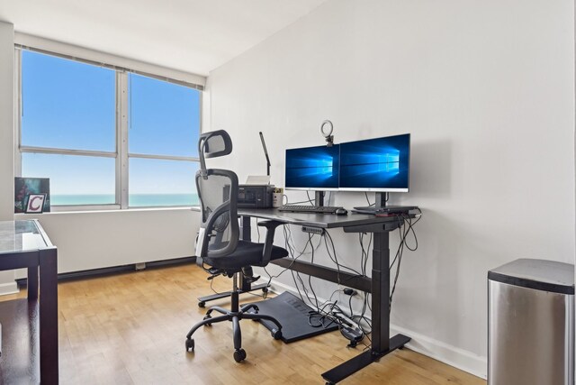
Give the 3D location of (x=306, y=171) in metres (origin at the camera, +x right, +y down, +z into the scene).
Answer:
(0.15, -0.17, 2.60)

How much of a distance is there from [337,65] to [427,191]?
49.0 inches

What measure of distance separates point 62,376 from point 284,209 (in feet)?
5.21

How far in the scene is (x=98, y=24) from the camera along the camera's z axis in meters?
3.12

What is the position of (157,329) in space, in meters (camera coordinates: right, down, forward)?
(-0.93, 0.98, 2.33)

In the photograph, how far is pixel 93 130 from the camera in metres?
3.77

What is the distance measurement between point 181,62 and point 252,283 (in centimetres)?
282

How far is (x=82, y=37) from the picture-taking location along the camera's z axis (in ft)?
11.1

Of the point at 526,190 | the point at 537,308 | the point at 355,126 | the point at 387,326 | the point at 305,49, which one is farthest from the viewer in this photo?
the point at 305,49

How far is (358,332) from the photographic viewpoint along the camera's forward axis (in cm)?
223

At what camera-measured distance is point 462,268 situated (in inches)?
73.5

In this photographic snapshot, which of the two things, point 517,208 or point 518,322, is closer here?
point 518,322

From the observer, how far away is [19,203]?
3.20 meters

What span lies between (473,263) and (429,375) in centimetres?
66

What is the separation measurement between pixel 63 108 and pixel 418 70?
370 cm

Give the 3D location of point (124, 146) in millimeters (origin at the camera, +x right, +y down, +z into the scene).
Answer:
(-1980, -556, 3936)

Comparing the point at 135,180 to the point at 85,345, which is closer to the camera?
the point at 85,345

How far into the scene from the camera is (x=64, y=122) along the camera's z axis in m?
3.62

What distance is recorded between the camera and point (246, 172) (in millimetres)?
3645

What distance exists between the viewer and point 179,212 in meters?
4.12

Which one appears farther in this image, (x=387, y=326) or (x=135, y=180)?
(x=135, y=180)

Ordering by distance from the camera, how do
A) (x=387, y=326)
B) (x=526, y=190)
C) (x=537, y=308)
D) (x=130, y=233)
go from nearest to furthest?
(x=537, y=308) < (x=526, y=190) < (x=387, y=326) < (x=130, y=233)

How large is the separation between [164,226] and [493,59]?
3.64 metres
